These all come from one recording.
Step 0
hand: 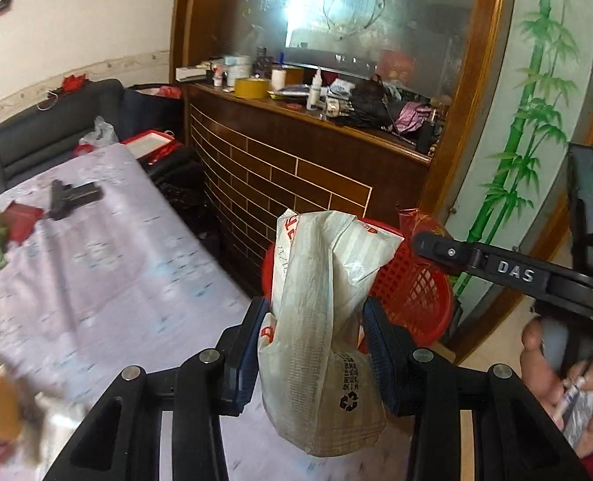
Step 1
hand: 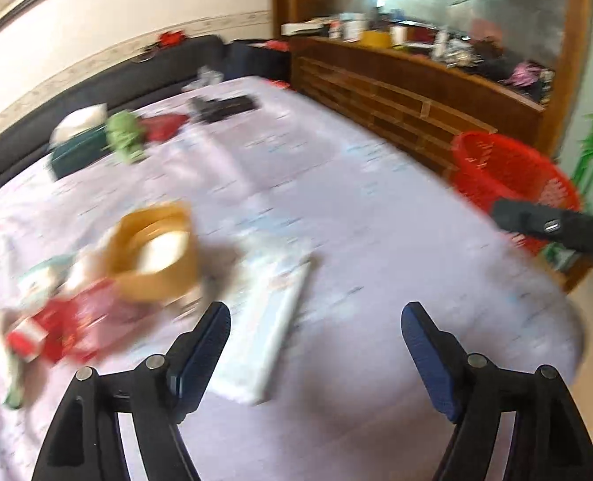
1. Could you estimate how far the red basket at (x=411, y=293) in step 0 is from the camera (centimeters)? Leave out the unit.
32.2
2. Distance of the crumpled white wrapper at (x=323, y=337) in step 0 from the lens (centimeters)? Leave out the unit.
8.5
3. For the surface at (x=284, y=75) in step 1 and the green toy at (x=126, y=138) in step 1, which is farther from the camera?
surface at (x=284, y=75) in step 1
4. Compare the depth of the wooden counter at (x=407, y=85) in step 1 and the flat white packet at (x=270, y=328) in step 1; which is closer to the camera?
flat white packet
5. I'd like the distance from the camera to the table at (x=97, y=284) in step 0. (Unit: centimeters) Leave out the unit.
26.9
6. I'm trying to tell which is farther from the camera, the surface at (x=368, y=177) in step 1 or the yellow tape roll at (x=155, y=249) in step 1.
surface at (x=368, y=177) in step 1
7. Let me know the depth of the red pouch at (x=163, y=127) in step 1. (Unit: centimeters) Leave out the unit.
41.6
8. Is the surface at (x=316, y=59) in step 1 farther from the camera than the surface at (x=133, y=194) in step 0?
yes
